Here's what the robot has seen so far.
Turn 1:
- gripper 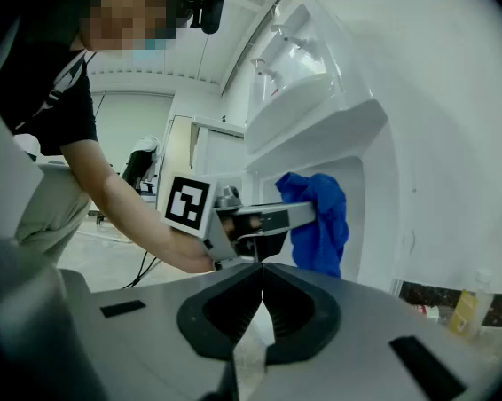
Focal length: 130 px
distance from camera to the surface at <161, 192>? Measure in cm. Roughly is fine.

~206 cm.

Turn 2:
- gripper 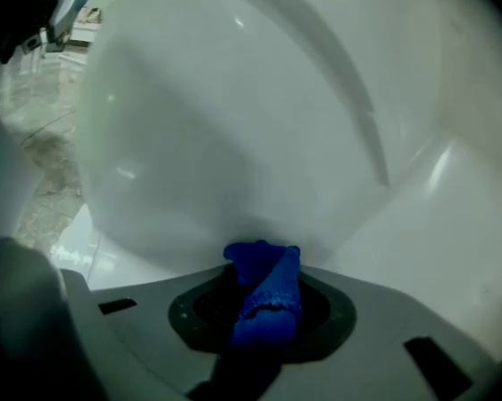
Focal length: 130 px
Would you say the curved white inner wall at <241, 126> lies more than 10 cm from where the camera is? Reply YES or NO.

NO.

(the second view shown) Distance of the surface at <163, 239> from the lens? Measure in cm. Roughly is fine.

~9 cm.

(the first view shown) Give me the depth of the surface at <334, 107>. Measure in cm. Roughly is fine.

~10 cm.

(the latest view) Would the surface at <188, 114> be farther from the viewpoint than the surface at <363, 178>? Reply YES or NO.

NO.

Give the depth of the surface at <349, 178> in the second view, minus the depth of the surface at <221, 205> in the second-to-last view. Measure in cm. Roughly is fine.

-4 cm.

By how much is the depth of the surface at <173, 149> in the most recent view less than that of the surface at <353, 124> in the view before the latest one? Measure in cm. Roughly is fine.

2 cm.

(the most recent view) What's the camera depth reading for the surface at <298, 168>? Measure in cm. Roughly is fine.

~9 cm.

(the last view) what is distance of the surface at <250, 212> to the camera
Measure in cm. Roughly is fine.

~10 cm.

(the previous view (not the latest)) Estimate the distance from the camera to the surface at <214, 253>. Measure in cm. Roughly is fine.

~15 cm.

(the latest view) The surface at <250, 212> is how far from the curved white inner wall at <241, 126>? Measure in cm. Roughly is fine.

~6 cm.

